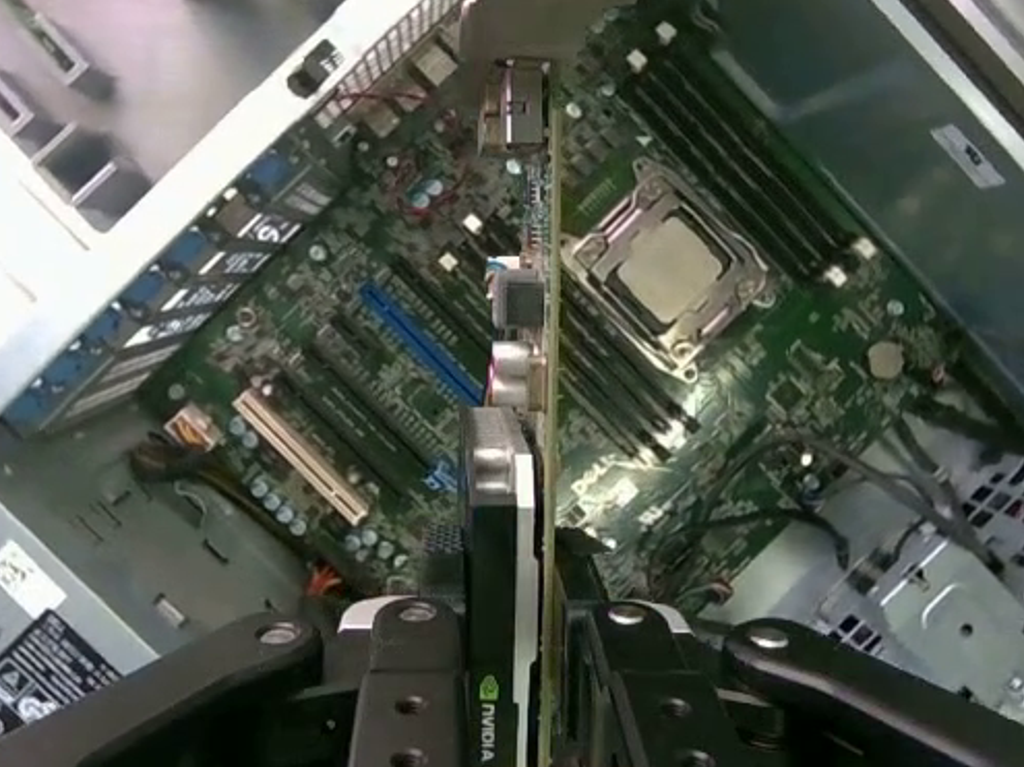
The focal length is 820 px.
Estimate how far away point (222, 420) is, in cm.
41.3
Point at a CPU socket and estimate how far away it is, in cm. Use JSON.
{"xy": [669, 269], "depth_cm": 41.1}
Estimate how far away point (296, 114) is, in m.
0.261
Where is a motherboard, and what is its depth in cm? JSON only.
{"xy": [733, 311], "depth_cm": 41.6}
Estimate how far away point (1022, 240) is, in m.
0.313
